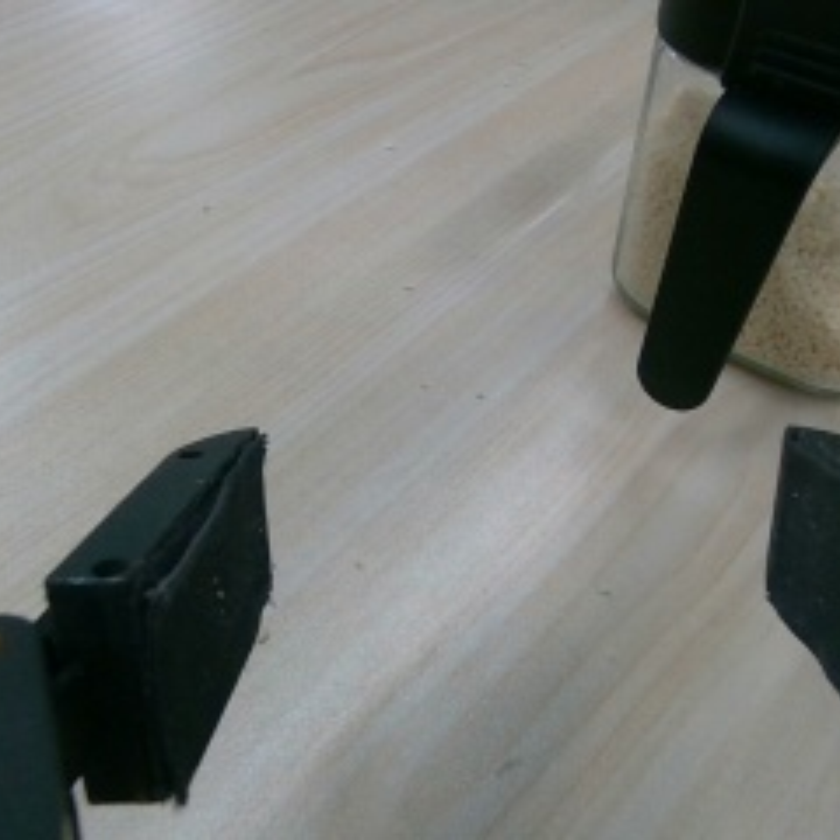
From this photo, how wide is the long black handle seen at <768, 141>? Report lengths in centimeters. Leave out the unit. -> 1.7
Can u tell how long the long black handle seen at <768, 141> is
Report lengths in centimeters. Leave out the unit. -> 5.6
